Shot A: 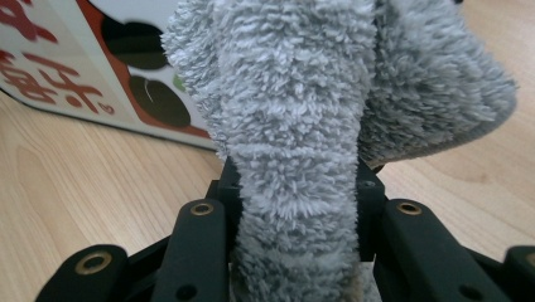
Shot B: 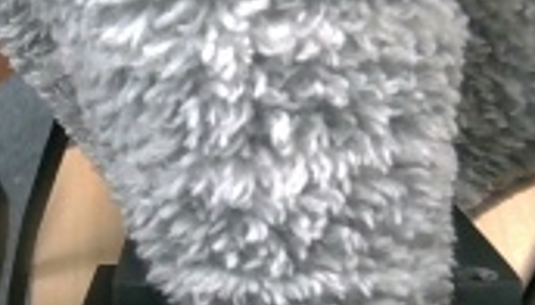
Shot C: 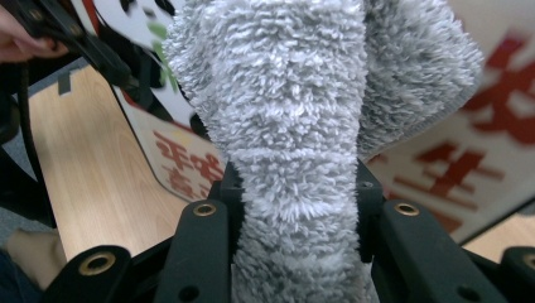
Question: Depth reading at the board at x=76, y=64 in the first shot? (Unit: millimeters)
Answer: 162

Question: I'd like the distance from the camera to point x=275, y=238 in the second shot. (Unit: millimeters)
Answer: 70

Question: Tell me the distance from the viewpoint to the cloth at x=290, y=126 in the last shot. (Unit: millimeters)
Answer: 68

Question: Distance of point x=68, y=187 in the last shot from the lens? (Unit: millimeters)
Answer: 394

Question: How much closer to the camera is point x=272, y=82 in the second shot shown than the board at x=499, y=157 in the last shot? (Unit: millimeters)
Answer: 64

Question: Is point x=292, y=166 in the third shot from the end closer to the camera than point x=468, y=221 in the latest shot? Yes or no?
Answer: Yes

